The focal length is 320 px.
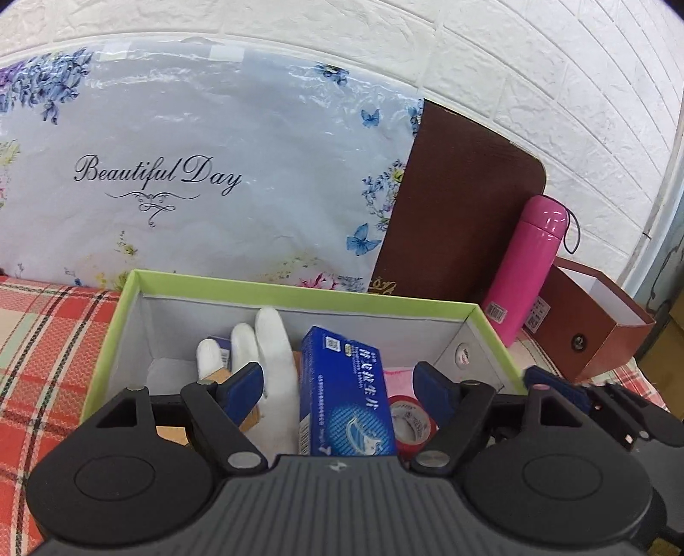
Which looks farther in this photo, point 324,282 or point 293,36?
point 324,282

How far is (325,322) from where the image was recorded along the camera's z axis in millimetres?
237

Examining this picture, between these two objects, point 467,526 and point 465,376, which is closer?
point 467,526

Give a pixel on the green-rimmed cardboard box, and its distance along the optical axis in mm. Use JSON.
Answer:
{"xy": [298, 294], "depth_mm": 219}

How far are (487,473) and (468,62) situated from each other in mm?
366

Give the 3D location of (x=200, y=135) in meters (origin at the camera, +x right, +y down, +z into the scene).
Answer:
(-0.122, -0.125, 0.238)

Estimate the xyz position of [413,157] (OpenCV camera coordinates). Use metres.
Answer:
(0.072, -0.121, 0.299)

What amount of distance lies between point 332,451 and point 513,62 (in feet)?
1.379

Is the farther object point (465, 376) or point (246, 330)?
point (465, 376)

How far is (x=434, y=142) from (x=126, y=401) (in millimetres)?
321

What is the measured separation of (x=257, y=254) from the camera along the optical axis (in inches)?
12.40

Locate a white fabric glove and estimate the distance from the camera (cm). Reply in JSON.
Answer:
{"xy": [276, 356], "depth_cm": 20.0}

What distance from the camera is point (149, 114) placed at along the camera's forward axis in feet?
0.698

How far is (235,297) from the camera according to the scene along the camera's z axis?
0.208 m

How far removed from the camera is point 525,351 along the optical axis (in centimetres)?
37.8

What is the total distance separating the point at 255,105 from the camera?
0.237m

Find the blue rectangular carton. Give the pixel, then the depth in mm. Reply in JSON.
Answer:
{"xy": [346, 393], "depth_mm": 183}

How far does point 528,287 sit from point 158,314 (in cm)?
38.8

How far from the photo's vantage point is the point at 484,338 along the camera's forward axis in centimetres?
25.1

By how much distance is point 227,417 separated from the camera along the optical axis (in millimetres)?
75
